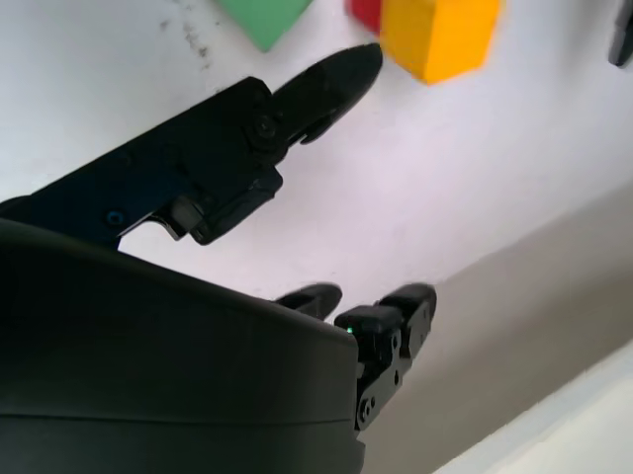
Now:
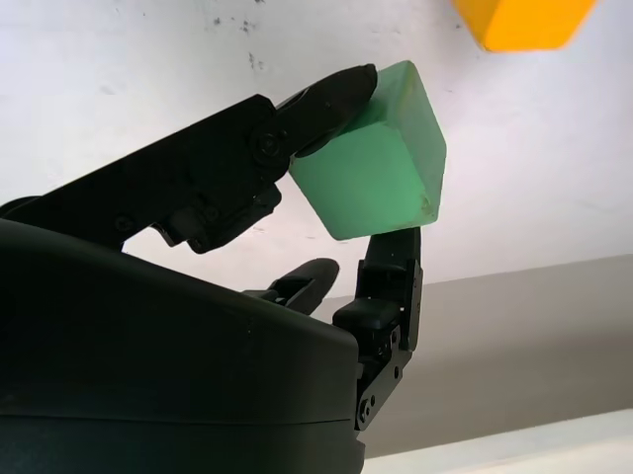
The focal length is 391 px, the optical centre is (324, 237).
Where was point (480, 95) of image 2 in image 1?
[420, 114]
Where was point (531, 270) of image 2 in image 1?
[504, 249]
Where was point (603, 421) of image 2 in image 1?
[614, 363]
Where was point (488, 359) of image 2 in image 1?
[495, 344]
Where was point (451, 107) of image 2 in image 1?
[399, 130]
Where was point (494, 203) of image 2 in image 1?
[456, 201]
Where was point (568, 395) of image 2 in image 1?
[575, 352]
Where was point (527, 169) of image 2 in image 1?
[475, 163]
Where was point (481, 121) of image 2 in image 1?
[426, 135]
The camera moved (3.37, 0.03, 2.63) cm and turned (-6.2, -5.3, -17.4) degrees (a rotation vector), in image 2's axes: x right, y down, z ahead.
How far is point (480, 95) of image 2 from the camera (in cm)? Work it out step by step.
Same point in image 1: (420, 114)
Lens distortion: small
With the camera's turn undone = (420, 114) rotated by (6.2, 5.3, 17.4) degrees = (505, 105)
Disparity in x = 505 - 480 = 25 px
Pixels from centre = 505 - 324 = 181 px
Depth = (focal length · move right - pixels from centre · move ahead) / disparity = (391 · 3.37 - 181 · 2.63) / 25 = (1317.67 - 476.03) / 25 = 841.64 / 25 = 33.7 cm
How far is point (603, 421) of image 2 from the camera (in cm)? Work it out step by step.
Same point in image 1: (614, 363)
Lens distortion: small
With the camera's turn undone = (614, 363) rotated by (6.2, 5.3, 17.4) degrees = (612, 413)
Disparity in x = 612 - 603 = 9 px, too small to triangulate
Depth ≈ 62.1 cm
